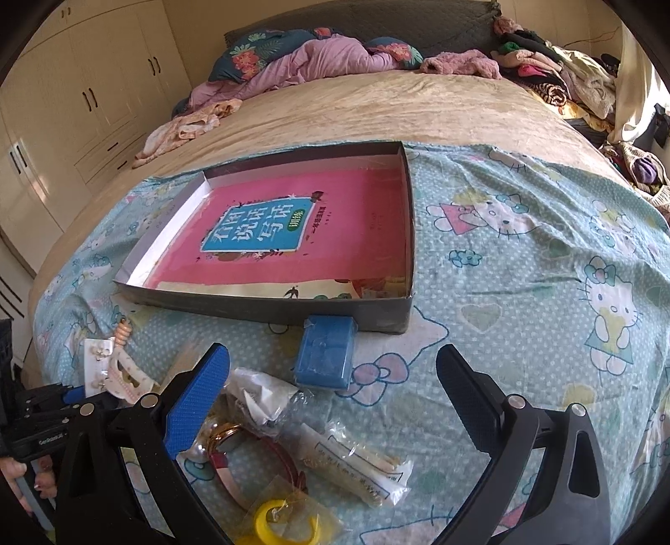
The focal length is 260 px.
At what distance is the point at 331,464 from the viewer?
11.0 cm

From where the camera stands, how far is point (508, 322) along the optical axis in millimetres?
146

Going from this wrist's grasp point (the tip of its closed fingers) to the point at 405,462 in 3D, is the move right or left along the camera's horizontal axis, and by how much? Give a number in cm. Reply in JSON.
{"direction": "right", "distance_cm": 3.9}

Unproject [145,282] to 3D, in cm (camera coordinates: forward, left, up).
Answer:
(25.1, 22.7, -0.9)

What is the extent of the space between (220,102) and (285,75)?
440mm

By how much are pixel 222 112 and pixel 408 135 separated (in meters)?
0.91

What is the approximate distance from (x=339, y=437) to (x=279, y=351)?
0.07m

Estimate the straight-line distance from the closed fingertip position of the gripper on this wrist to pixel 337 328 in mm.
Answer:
21

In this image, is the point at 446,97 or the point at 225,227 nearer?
the point at 225,227

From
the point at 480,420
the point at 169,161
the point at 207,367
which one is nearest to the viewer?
the point at 480,420

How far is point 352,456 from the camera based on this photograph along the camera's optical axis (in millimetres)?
110

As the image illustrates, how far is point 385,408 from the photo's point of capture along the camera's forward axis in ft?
0.44

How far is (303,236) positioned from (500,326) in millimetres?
184

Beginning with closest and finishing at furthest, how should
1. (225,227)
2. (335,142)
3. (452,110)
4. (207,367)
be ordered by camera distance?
(207,367) → (225,227) → (335,142) → (452,110)

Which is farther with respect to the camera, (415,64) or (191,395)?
(415,64)

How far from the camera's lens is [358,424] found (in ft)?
0.43

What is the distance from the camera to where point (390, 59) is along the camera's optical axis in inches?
38.14

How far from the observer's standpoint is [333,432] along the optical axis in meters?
0.12

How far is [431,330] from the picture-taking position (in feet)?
0.52

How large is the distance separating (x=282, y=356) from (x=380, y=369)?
0.221ft

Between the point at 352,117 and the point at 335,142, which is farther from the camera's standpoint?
the point at 352,117

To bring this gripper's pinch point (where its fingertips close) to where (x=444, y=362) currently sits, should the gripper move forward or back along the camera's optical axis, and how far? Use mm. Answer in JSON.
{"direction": "back", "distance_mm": 28}

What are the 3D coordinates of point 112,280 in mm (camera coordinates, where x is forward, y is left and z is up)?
(279, 330, -7)

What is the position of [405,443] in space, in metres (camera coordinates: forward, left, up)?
(0.120, -0.042, -0.096)

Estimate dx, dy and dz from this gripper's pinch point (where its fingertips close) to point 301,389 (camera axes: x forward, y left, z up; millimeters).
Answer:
(22, 21, -35)

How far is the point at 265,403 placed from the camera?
12.4cm

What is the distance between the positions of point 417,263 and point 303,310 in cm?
10.1
